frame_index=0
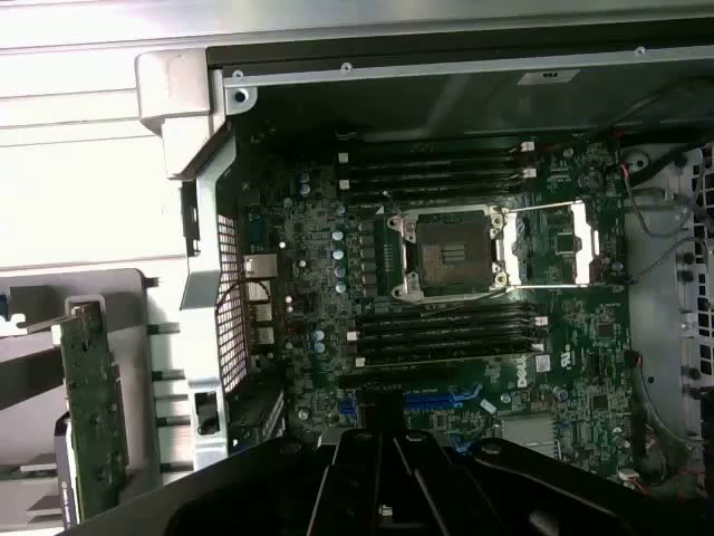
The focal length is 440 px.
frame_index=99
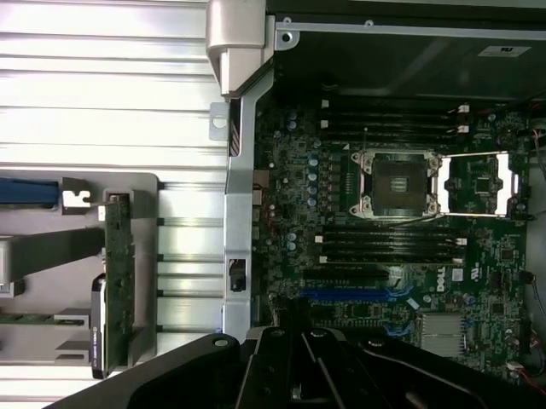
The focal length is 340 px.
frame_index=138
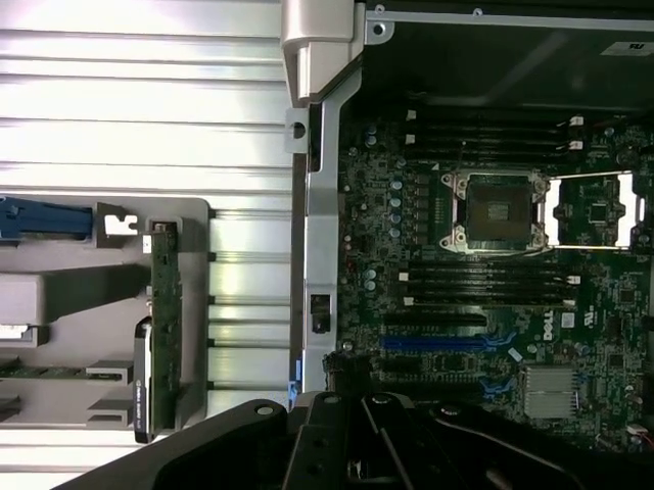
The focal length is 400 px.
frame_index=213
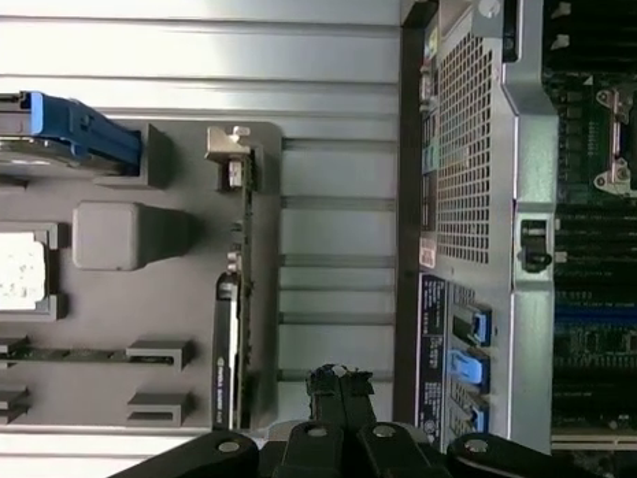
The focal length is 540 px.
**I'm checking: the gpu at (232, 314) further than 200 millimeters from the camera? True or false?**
True.

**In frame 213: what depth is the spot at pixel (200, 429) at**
371 millimeters.

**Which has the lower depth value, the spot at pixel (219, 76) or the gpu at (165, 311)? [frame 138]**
The gpu at (165, 311).

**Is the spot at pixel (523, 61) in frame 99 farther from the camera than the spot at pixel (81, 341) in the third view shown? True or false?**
False.

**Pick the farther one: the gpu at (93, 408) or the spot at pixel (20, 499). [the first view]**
The spot at pixel (20, 499).

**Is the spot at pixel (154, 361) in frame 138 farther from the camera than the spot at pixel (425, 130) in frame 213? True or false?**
False.

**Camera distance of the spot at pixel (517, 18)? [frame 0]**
359 millimeters.

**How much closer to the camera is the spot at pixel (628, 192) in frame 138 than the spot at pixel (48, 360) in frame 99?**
58 millimeters.

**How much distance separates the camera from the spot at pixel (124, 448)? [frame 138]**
372 millimeters.

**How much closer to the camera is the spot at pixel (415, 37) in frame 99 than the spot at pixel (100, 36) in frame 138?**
154 millimeters.

